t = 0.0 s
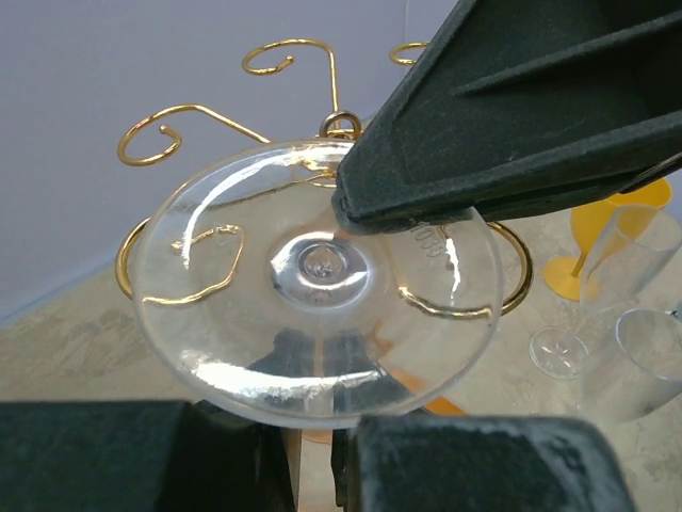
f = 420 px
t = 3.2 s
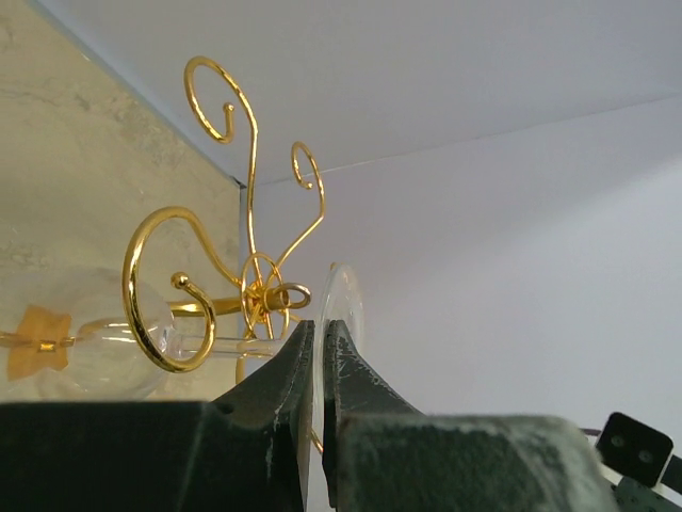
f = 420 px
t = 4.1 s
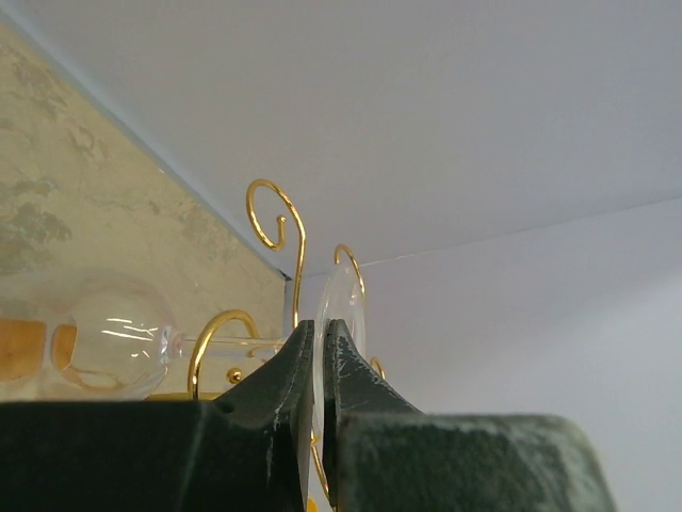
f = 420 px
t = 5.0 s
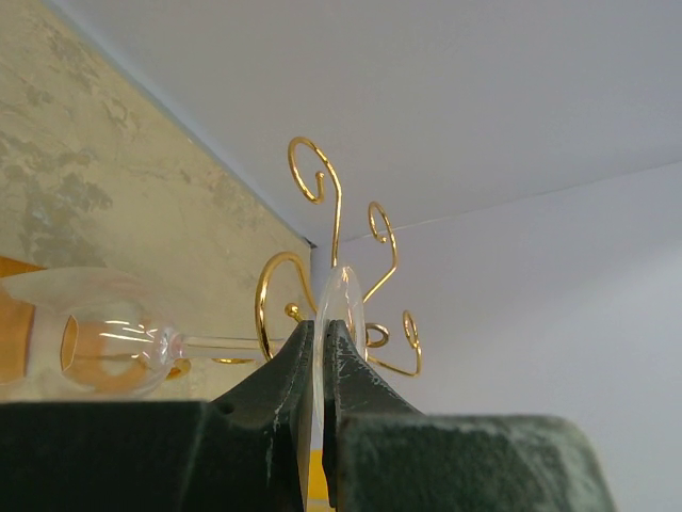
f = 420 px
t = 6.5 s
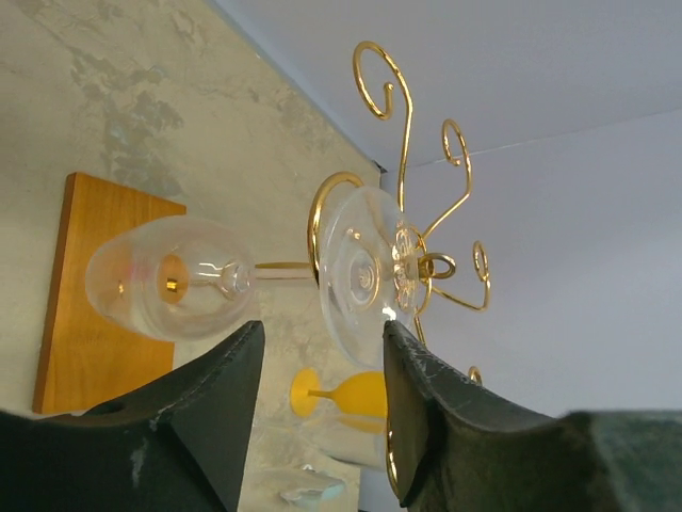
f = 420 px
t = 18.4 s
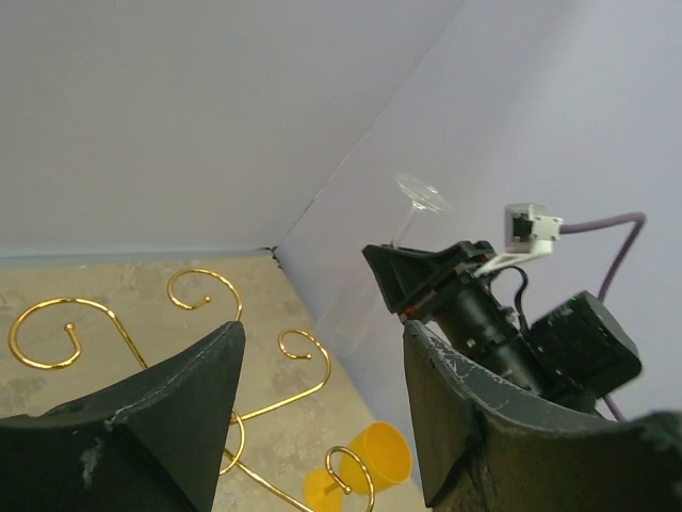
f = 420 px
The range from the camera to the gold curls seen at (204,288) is 0.787 metres.
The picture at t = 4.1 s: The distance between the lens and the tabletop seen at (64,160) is 0.483 metres.
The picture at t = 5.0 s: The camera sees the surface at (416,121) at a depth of 0.684 metres.
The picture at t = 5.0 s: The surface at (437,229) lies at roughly 0.933 metres from the camera.
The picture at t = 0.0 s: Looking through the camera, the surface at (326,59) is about 0.735 metres away.
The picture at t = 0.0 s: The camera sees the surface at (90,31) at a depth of 0.472 metres.
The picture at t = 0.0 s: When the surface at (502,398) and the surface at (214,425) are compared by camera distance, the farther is the surface at (502,398).
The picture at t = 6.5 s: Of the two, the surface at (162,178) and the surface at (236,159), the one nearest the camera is the surface at (162,178).
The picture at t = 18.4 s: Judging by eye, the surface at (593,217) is 0.636 metres from the camera.
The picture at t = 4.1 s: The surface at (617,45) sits 0.519 metres from the camera.
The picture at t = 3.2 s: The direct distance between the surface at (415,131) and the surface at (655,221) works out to 0.464 metres.
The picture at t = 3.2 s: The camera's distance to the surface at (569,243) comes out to 0.760 metres.
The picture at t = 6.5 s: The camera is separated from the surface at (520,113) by 0.766 metres.
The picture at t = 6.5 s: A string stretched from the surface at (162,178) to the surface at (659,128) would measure 0.817 metres.
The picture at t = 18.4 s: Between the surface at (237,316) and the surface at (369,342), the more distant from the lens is the surface at (369,342).
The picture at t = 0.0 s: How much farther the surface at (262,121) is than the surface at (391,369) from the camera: 0.636 metres.
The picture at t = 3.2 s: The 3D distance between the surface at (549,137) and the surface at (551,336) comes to 0.393 metres.
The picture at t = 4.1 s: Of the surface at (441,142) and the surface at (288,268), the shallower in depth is the surface at (441,142).
